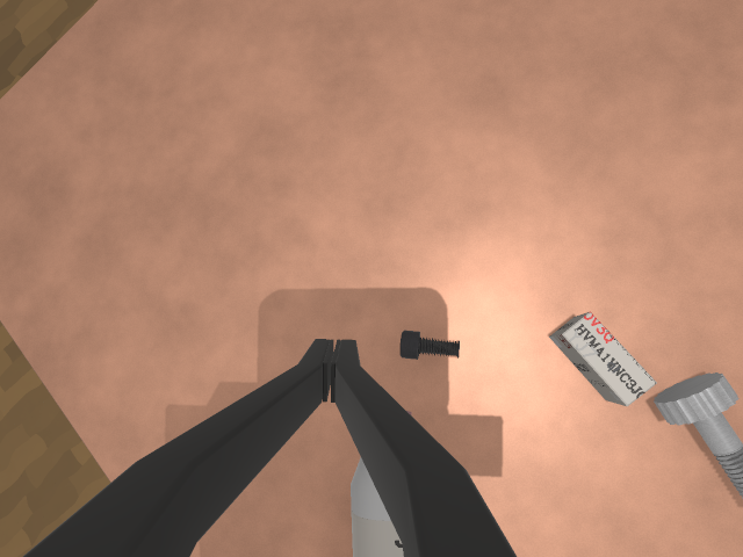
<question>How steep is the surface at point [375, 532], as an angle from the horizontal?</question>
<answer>15°</answer>
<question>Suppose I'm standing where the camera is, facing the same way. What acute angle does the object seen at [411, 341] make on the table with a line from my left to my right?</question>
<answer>6°</answer>
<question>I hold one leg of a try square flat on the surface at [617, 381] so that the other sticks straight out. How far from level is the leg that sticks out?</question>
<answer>89°</answer>
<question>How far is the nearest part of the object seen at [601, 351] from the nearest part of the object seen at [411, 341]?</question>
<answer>5.8 centimeters</answer>
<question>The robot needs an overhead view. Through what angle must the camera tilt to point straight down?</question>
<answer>14°</answer>
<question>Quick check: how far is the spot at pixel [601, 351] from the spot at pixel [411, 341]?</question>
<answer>11.1 centimeters</answer>
